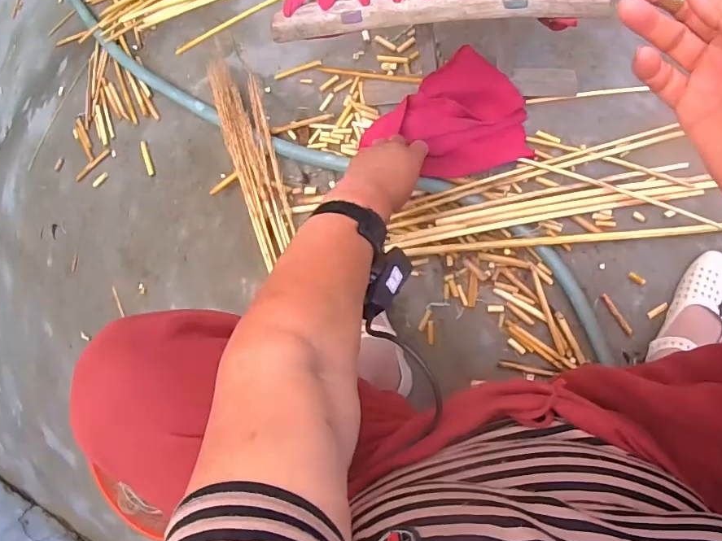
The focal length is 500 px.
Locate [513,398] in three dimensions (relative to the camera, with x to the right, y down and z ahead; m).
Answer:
(0.113, 0.096, 0.354)

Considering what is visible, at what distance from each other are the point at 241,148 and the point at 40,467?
1.059 m

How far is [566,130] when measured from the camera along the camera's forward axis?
0.603m

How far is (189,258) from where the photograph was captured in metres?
0.804

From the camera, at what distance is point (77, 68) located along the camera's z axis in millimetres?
853

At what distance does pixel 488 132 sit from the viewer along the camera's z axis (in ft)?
2.024

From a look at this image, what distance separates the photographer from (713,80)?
0.182 meters

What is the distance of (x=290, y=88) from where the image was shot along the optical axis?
714 mm

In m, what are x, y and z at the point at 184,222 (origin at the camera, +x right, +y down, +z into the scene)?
(-0.298, -0.082, 0.802)

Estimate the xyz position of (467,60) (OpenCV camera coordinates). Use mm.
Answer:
(125, -271, 592)

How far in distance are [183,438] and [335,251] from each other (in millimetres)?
172

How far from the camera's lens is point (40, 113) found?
2.976ft

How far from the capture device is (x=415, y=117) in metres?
0.628

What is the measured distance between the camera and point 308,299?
1.058 feet
